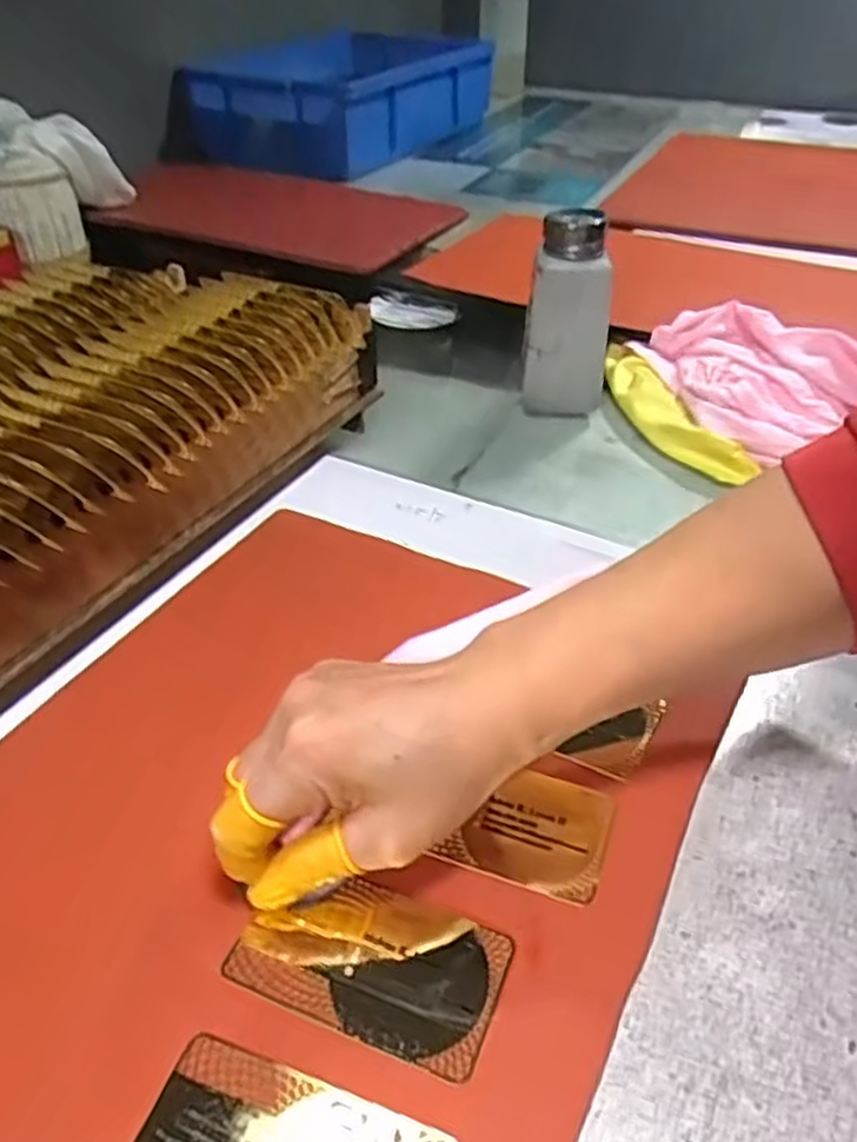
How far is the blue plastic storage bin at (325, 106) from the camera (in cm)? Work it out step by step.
Endpoints: (169, 97), (486, 112)
Actual size: about 41.5 cm
Size in the image = sqrt((486 - 169)^2 + (112 - 97)^2) = 317 px
Focal length: about 840 px
Depth = focal length * actual size / size in the image = 840 * 41.5 / 317 = 110.0 cm
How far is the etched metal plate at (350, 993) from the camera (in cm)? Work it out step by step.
Endpoints: (247, 923), (487, 1029)
Actual size: about 8.6 cm
Size in the image = sqrt((487 - 247)^2 + (1029 - 923)^2) = 262 px
Depth = focal length * actual size / size in the image = 840 * 8.6 / 262 = 27.6 cm
